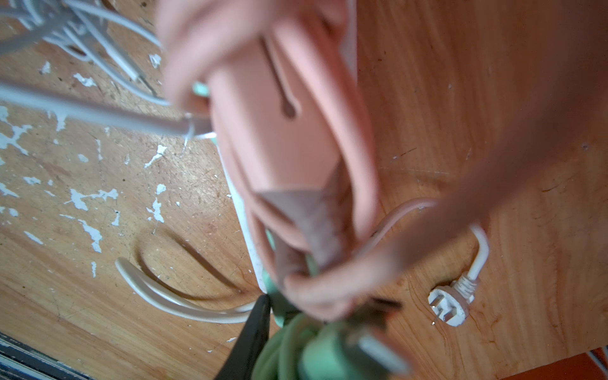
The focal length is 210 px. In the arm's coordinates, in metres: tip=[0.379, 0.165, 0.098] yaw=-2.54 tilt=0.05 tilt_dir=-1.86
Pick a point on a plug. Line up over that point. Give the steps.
Plug: pixel (450, 300)
Where the gripper would land: (290, 205)
Error right in the image: about 0.147 m
Error up in the image: about -0.089 m
Image right, in the arm's axes = (cos(yaw), sin(yaw)) = (cos(-2.54), sin(-2.54)) = (-0.824, -0.566)
Image up, in the arm's axes = (-sin(yaw), cos(yaw)) = (0.566, -0.824)
Move = error right * image right + error up * image up = 0.147 * (-0.824, -0.566) + (-0.089) * (0.566, -0.824) = (-0.172, -0.010) m
Goal = tip + move = (0.379, 0.165) + (-0.172, -0.010) = (0.207, 0.155) m
Length of the move = sqrt((-0.172)^2 + (-0.010)^2) = 0.172 m
Lined up before moving (within 0.02 m)? 0.172 >= 0.02, so no
